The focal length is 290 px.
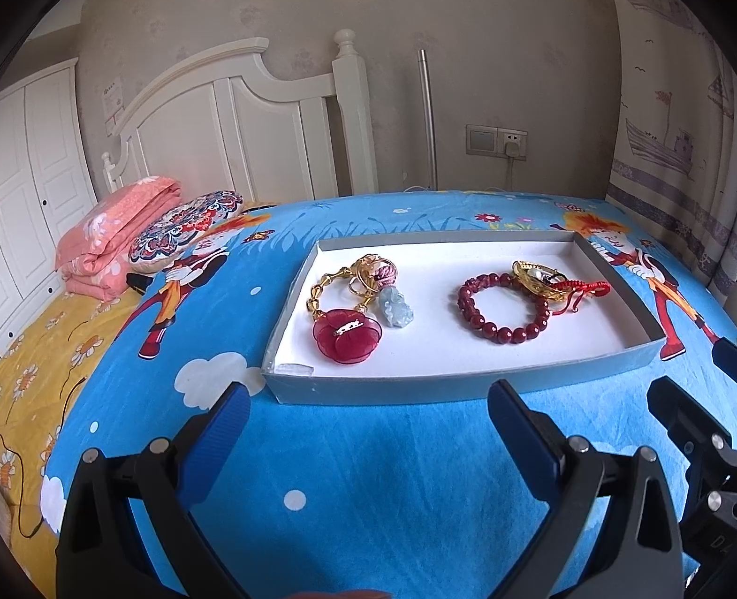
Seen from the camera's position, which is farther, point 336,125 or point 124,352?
point 336,125

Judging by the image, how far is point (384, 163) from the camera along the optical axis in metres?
0.779

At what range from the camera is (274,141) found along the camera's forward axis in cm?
76.5

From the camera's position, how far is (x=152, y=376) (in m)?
0.201

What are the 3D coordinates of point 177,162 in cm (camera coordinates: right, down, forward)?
(-77.2, -55.8, 88.4)

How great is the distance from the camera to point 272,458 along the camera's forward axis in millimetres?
144

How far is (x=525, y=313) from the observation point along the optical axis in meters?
0.210

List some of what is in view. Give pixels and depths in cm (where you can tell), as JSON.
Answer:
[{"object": "shallow grey tray", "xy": [464, 387], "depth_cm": 15.1}, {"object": "gold bangle", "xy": [532, 282]}, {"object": "red cord bracelet", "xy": [584, 291]}, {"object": "dark red bead bracelet", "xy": [504, 307]}, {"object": "folded pink quilt", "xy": [117, 239]}, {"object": "pale blue jade pendant", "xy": [395, 310], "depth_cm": 21.5}]

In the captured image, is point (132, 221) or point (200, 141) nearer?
point (132, 221)

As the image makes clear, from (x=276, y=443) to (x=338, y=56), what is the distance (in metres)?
0.829

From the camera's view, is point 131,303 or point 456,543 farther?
point 131,303

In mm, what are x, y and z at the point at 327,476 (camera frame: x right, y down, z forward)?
(-22, 96, 134)

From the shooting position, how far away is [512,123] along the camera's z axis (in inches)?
23.65

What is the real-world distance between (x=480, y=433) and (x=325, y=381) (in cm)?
9.3

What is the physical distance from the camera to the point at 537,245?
26.7 centimetres

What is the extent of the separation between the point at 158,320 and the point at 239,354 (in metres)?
0.149

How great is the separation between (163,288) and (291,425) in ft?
0.938

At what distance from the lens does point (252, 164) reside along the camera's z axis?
83.3 cm
